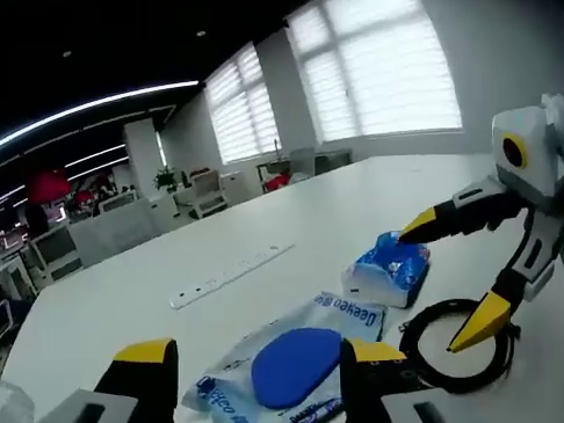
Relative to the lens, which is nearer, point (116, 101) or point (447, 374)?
point (447, 374)

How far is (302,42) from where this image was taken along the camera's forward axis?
252.0 cm

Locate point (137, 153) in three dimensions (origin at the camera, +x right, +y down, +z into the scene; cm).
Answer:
(-333.6, -141.7, 492.5)

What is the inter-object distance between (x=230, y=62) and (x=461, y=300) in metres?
4.492

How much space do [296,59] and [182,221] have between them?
2.635m

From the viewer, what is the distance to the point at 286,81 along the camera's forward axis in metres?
2.942

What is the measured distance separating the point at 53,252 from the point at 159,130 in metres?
5.386

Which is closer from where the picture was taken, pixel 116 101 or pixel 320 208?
pixel 320 208

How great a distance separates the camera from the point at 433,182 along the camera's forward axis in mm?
789

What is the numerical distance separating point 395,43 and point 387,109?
2.331 ft

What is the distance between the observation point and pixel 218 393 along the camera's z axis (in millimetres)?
175

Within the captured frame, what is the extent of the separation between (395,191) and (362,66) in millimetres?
2029

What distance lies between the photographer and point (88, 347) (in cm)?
27.8

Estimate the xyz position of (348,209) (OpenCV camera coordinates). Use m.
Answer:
(0.199, -0.008, 0.714)

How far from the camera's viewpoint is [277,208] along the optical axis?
907mm

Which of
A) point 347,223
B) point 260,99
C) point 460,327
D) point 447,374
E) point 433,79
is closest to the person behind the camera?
point 447,374

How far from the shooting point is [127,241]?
100.5 centimetres

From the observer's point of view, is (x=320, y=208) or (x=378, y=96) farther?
(x=378, y=96)

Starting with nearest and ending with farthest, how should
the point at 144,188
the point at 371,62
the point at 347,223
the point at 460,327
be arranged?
the point at 460,327 < the point at 347,223 < the point at 371,62 < the point at 144,188

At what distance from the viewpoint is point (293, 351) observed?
22.7 centimetres

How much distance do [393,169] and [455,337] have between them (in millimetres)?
1099

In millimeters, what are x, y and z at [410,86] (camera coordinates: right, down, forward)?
(1213, -1184, 1856)

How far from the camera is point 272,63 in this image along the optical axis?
2.980 m
